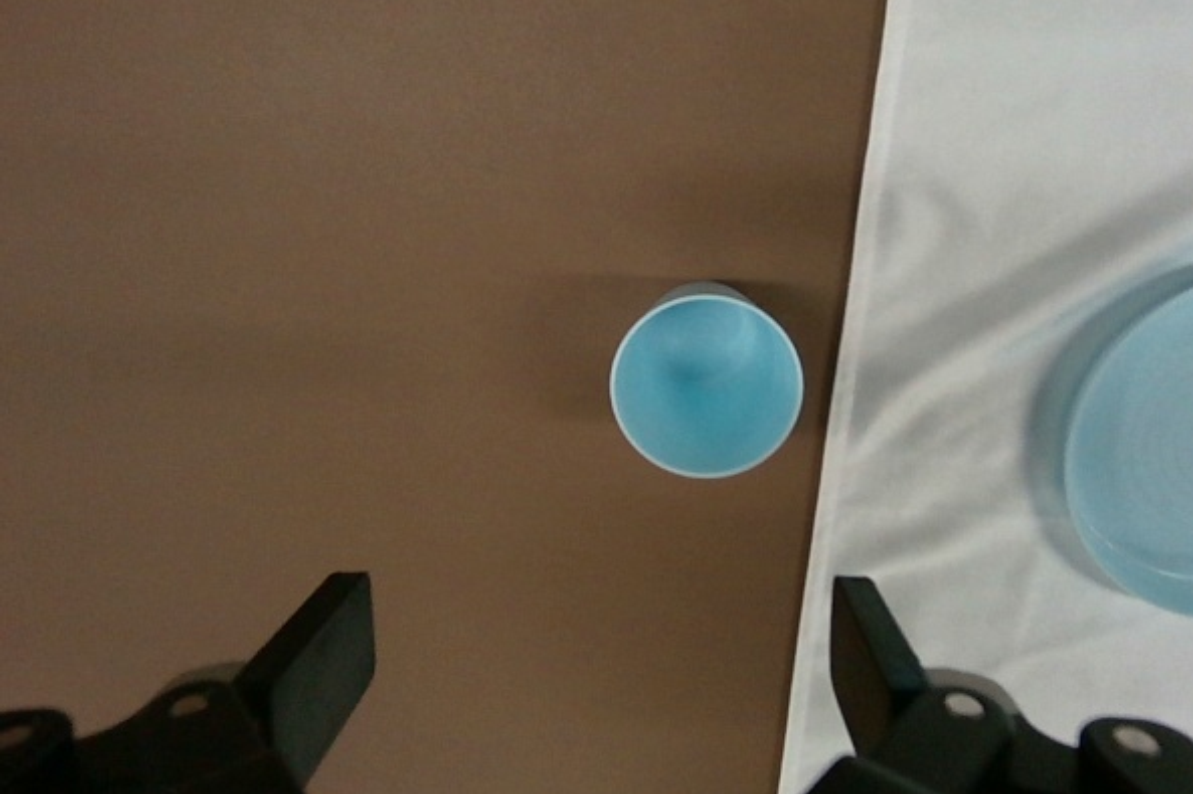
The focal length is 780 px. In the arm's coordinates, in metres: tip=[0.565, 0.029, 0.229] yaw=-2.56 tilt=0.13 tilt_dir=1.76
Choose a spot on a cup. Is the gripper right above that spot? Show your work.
Cup: at (709, 378)
Going straight down, the gripper lands at: (651, 361)
Gap right in the picture ≈ 0.028 m
Gap up in the picture ≈ -0.011 m
Picture right, in the arm's axes = (cos(yaw), sin(yaw)) = (cos(-2.56), sin(-2.56)) = (-0.836, -0.549)
Picture up, in the arm's axes = (-sin(yaw), cos(yaw)) = (0.549, -0.836)
Move = gap right · picture right + gap up · picture up = 0.028 · (-0.836, -0.549) + (-0.011) · (0.549, -0.836) = (-0.029, -0.006) m
Target = tip + move = (0.565, 0.029) + (-0.029, -0.006) = (0.536, 0.023) m
Length of the move = √((-0.029)² + (-0.006)²) = 0.030 m
Lined up (within 0.02 m)? 0.030 ≥ 0.02, so no
